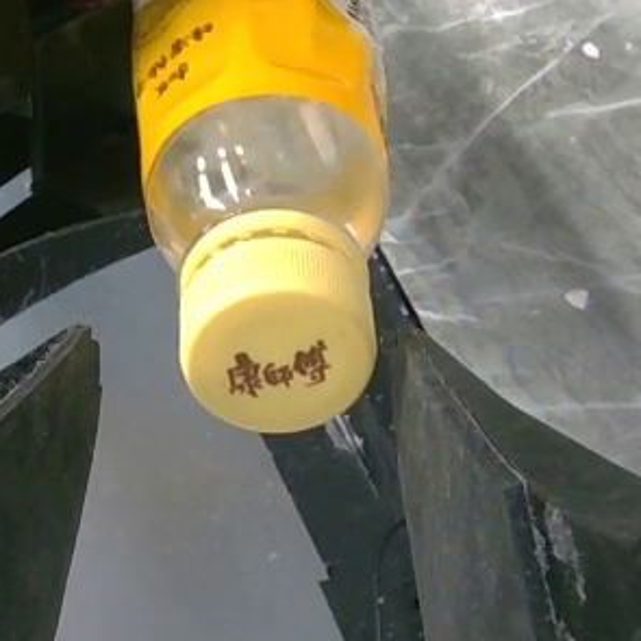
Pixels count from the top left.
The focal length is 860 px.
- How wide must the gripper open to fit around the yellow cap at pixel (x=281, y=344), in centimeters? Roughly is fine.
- 3 centimeters
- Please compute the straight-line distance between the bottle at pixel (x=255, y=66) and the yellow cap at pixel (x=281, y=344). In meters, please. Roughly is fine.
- 0.06 meters
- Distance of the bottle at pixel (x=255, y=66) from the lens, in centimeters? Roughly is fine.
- 16 centimeters
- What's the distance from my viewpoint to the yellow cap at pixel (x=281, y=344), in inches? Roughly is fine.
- 5 inches
